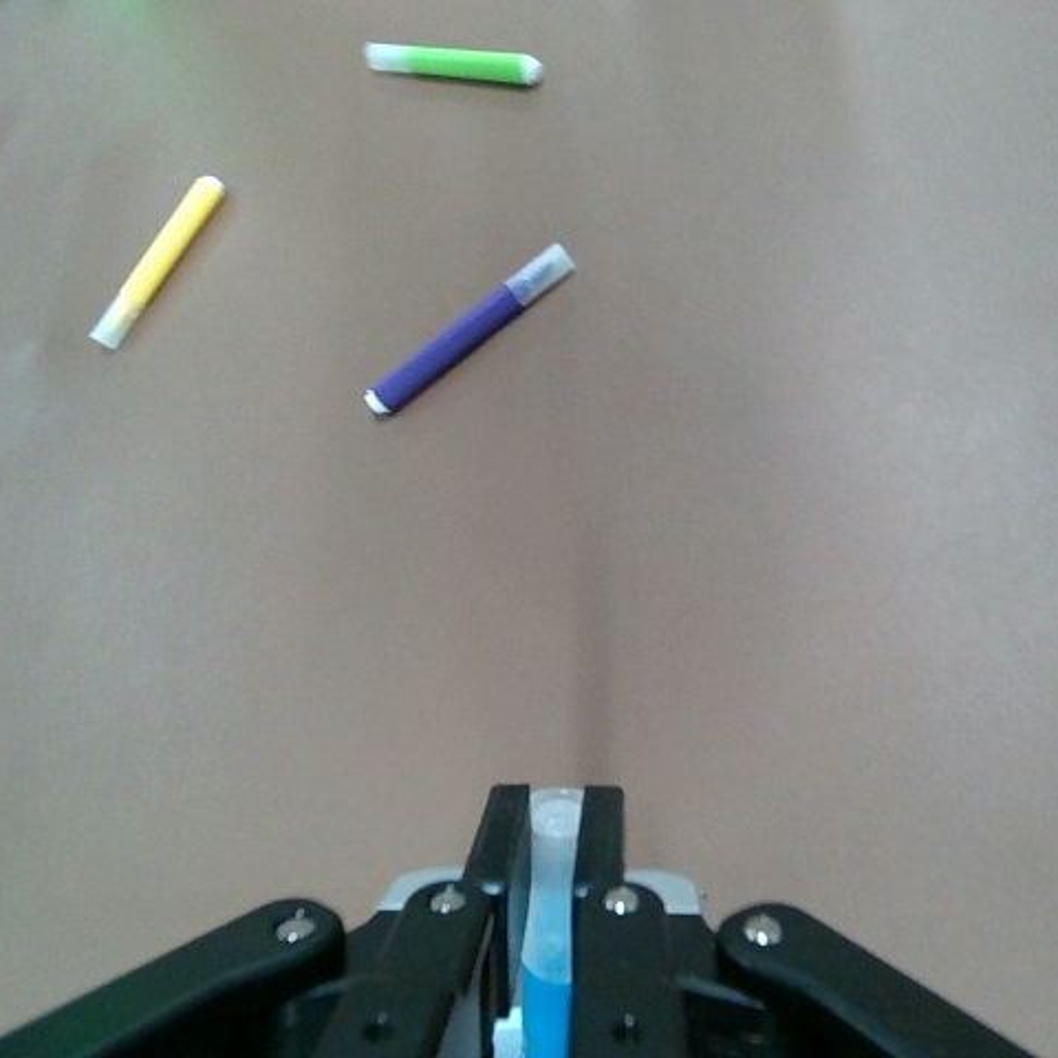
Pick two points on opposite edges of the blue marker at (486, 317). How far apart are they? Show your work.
Actual span ≈ 13.0 cm
Edges: (373, 408), (566, 254)
Span in pixels = √((566 - 373)² + (408 - 254)²) = 247 px
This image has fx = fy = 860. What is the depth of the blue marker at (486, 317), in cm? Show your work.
Distance = focal length × actual span / span in pixels = 860 × 13.0 / 247 = 45.3 cm
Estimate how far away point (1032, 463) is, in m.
0.346
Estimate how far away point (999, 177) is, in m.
0.393
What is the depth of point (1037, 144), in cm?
39.3
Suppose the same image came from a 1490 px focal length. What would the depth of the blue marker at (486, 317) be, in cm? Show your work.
Distance = focal length × actual span / span in pixels = 1490 × 13.0 / 247 = 78.4 cm
